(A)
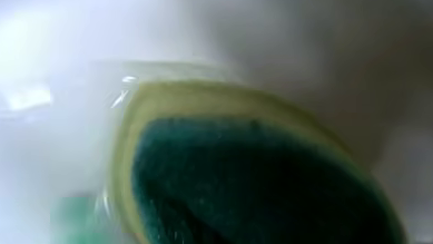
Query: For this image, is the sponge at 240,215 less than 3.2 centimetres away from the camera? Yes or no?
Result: No
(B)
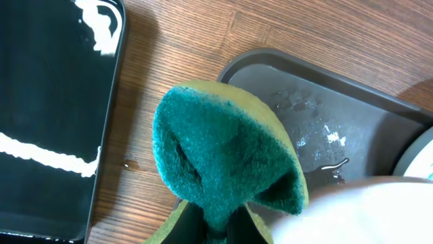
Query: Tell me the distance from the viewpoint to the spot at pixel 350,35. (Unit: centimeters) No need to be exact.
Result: 22
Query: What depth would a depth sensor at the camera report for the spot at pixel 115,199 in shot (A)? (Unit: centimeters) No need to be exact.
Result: 9
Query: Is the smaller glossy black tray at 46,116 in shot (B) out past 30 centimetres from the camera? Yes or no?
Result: No
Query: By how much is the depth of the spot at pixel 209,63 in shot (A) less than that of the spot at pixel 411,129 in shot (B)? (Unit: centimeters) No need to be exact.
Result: 17
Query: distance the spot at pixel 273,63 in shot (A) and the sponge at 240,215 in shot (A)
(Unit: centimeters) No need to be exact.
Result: 4
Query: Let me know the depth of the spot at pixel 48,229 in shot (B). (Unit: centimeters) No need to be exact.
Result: 24
